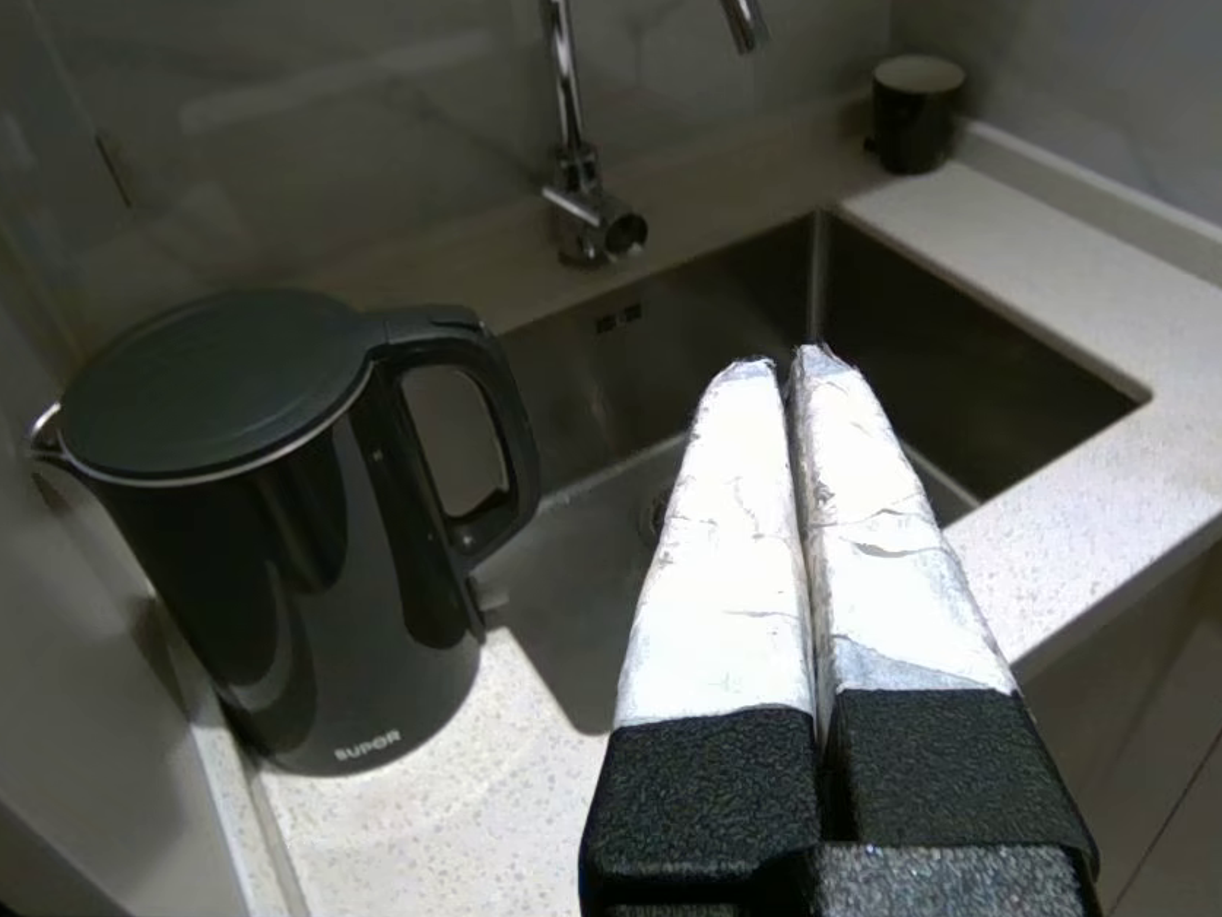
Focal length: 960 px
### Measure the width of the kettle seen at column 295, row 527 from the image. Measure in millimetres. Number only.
194

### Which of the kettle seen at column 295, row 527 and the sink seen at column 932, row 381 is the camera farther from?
sink

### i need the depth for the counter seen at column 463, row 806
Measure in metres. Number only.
0.499

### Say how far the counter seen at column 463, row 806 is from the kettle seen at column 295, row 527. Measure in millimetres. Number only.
187

